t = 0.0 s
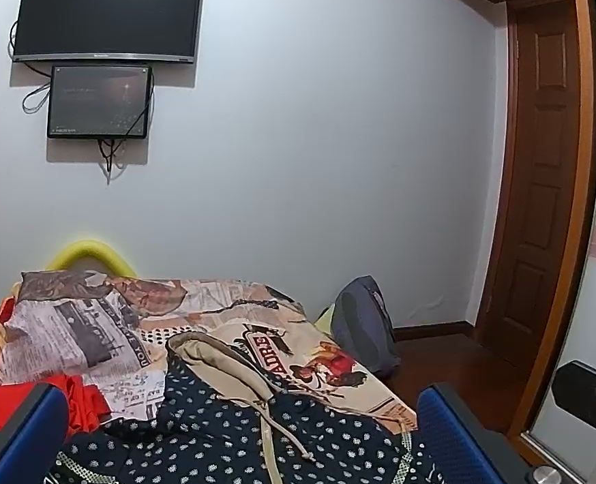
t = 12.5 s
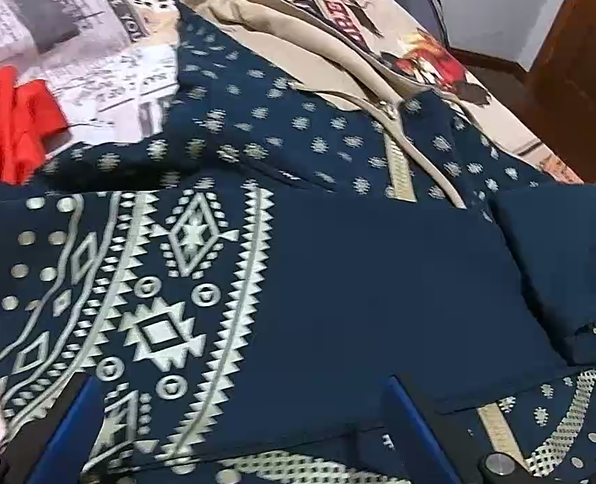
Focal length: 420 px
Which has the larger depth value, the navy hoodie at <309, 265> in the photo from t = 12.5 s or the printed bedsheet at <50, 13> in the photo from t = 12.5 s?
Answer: It's the printed bedsheet.
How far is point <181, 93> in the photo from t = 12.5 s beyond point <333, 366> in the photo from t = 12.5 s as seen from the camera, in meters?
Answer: My estimate is 0.07 m.
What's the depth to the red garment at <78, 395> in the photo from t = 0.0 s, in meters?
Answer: Approximately 0.54 m.
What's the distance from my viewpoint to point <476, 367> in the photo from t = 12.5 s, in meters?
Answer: Maybe 0.19 m.
